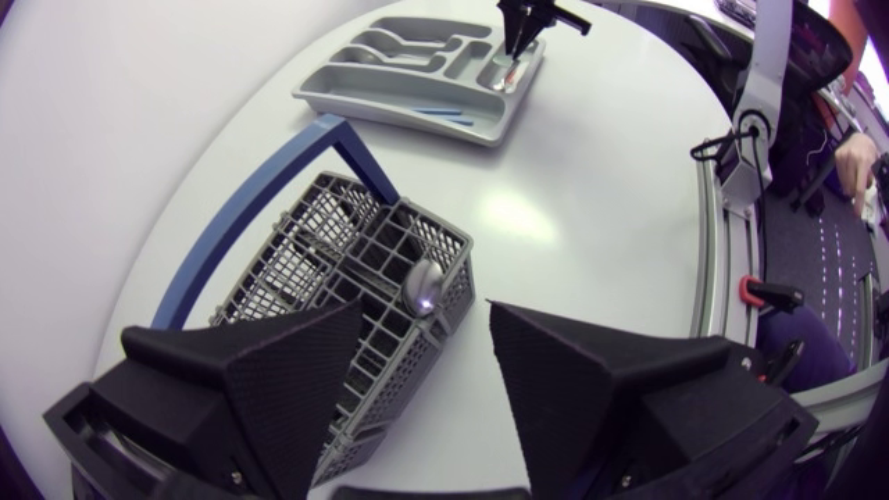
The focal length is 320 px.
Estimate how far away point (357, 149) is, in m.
0.17
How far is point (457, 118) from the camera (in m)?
0.43
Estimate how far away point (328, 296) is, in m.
0.20
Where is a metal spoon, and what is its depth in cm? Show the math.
Location: (422, 284)
Edges: (416, 317), (430, 259)
Apparent size = sqrt((430 - 416)^2 + (317 - 259)^2) = 60 px
Real size ≈ 3.5 cm
Distance = focal length * real size / apparent size = 320 * 3.5 / 60 = 18.7 cm
